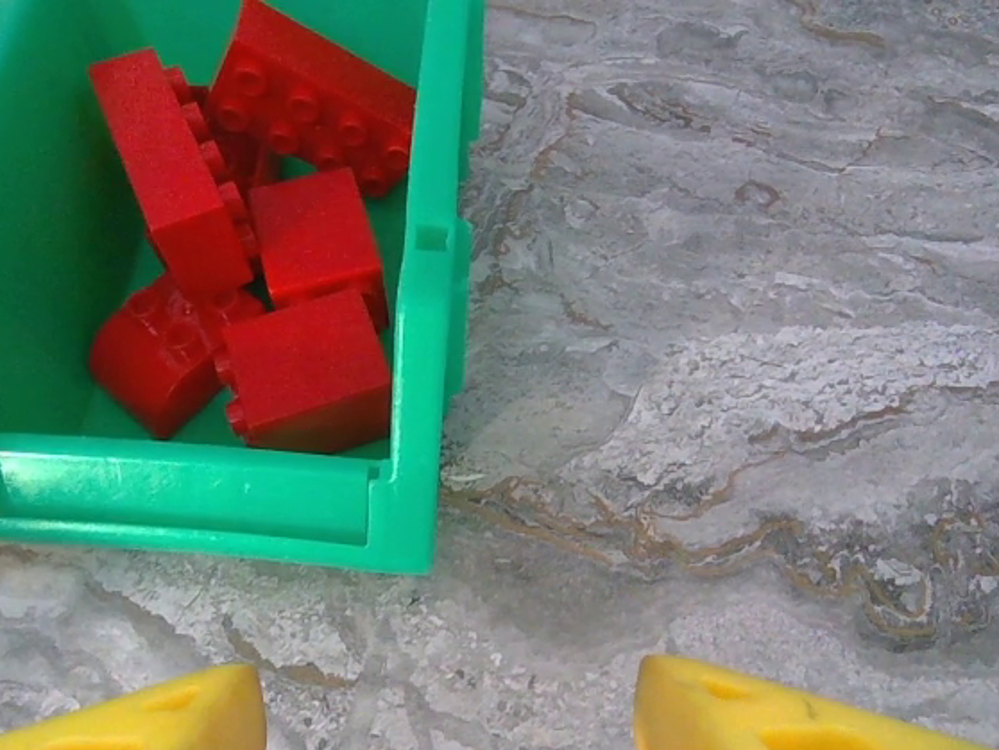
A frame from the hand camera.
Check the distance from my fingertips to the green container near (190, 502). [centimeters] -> 9 centimeters.
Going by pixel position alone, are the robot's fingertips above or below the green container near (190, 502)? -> Below.
